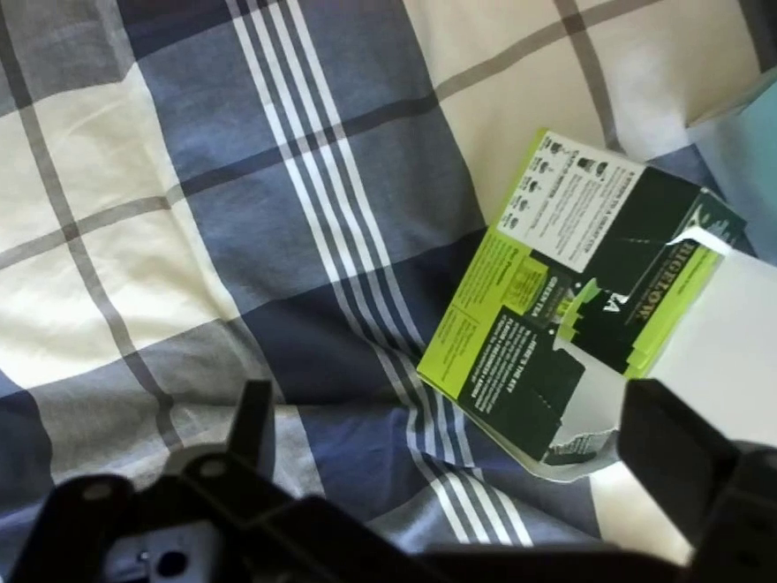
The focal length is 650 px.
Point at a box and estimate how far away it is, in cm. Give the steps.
Position in the image: (593, 263)
Edge pixels: (486, 431), (649, 168)
Apparent size = sqrt((649 - 486)**2 + (431 - 168)**2) = 309 px
Physical size ~ 13.2 cm
Depth = focal length * physical size / apparent size = 650 * 13.2 / 309 = 27.8 cm
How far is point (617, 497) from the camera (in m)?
0.37
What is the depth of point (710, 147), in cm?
32.1
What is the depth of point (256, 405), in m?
0.14
